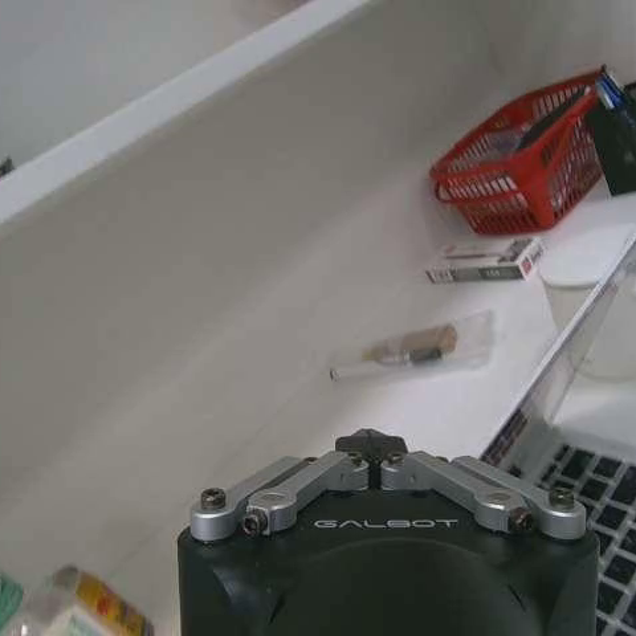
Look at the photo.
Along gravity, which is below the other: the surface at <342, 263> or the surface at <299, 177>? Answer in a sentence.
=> The one that's lower is the surface at <342, 263>.
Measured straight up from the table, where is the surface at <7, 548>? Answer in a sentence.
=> The surface at <7, 548> is 0.097 metres above the table.
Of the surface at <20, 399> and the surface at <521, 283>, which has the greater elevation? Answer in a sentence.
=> Of the surface at <20, 399> and the surface at <521, 283>, the surface at <20, 399> is higher.
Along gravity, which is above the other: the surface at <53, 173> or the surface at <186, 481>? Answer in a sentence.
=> Of the surface at <53, 173> and the surface at <186, 481>, the surface at <53, 173> is higher.
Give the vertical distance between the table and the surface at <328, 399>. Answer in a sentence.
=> Measured up from the table, the surface at <328, 399> is at 0.000 metres.
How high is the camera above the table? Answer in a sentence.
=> The lens's height over the table is 0.310 metres.
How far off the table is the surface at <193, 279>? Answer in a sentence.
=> Measured up from the table, the surface at <193, 279> is at 0.191 metres.
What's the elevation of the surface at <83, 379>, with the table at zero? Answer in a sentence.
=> The surface at <83, 379> is 0.179 metres above the table.
